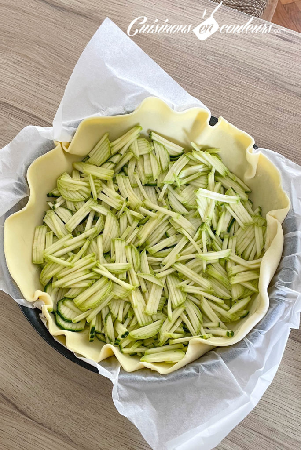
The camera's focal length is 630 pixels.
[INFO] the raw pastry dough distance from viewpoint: 0.673 m
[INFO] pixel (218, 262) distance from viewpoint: 0.635 m
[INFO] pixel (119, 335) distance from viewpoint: 0.604 m
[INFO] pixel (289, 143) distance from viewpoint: 0.691 m
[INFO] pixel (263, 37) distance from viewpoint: 0.717 m
